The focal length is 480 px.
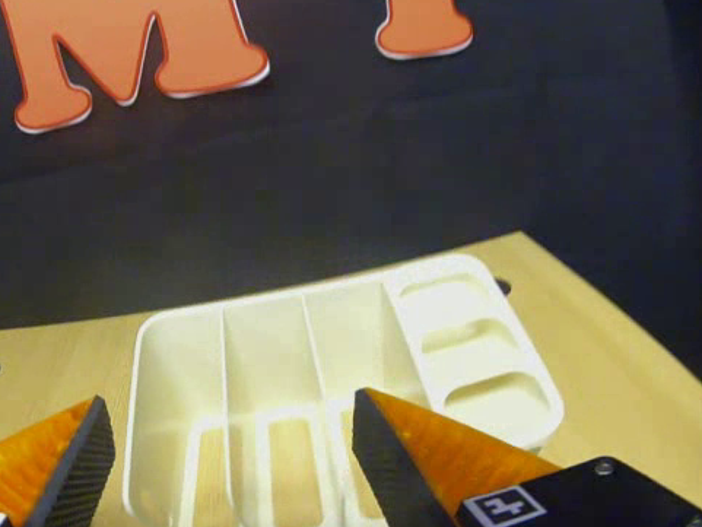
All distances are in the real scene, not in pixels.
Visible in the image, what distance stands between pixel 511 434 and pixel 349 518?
18.5 cm

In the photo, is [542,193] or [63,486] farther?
[542,193]

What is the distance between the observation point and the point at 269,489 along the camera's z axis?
427 mm

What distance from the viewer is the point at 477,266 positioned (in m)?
0.45

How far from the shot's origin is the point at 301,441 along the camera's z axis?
0.48m

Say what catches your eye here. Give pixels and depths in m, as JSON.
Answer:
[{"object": "white bookshelf", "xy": [282, 362], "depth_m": 0.498}]

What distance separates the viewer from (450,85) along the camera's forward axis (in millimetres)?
630

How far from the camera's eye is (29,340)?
0.70 m

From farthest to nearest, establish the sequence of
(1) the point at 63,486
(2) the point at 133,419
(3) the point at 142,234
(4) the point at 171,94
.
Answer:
(3) the point at 142,234, (4) the point at 171,94, (2) the point at 133,419, (1) the point at 63,486

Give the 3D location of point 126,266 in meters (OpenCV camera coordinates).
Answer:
(-0.357, 0.011, 0.688)

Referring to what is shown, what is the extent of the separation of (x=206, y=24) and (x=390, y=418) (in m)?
0.56

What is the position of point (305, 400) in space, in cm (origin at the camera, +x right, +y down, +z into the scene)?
(-4.5, 18.3, 53.1)

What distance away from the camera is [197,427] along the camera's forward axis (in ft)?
1.65

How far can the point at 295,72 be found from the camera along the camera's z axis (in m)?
0.56

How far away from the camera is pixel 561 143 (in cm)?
74.0

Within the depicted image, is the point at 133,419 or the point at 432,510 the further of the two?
the point at 133,419

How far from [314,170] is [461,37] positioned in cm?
31.4

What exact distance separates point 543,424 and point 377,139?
491mm
